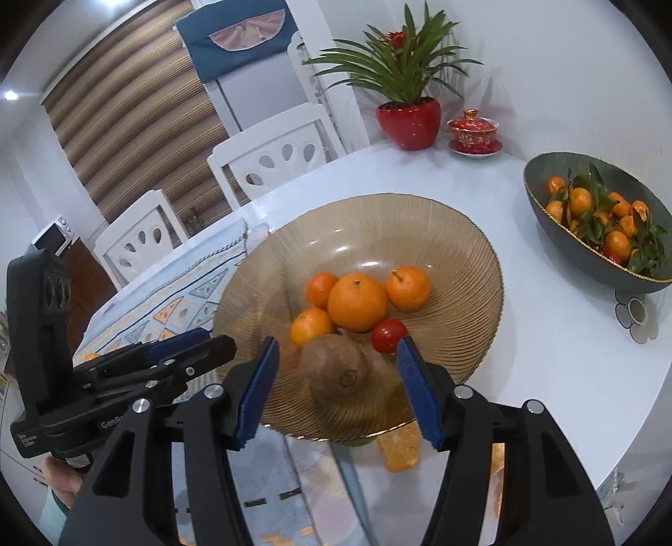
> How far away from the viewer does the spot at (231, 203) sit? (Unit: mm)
681 mm.
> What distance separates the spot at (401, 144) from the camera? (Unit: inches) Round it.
It's about 21 in away.
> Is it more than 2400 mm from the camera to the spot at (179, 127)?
no
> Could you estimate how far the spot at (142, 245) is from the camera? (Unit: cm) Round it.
I'd estimate 69 cm.
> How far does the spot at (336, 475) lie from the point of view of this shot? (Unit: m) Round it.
I'd say 0.16 m.
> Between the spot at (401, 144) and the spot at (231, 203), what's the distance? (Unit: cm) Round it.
Somewhere around 49 cm.
